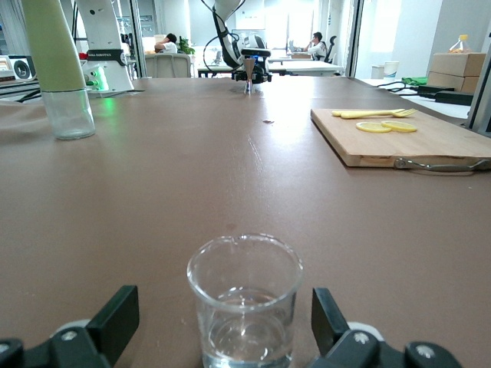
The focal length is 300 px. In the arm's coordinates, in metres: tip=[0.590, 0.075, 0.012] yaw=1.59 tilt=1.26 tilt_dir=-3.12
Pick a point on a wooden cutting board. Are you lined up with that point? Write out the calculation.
Wooden cutting board: at (440, 142)
Going straight down, the gripper lands at: (228, 308)
Gap right in the image ≈ 0.300 m
Gap up in the image ≈ 0.293 m
Image right, in the arm's axes = (cos(yaw), sin(yaw)) = (cos(1.59), sin(1.59)) = (-0.019, 1.000)
Image up, in the arm's axes = (-sin(yaw), cos(yaw)) = (-1.000, -0.019)
Move = gap right × image right + gap up × image up = 0.300 × (-0.019, 1.000) + 0.293 × (-1.000, -0.019) = (-0.299, 0.294) m
Target = tip + move = (0.590, 0.075) + (-0.299, 0.294) = (0.291, 0.369) m
Length of the move = √((-0.299)² + 0.294²) = 0.419 m
Lined up (within 0.02 m)? 0.419 ≥ 0.02, so no
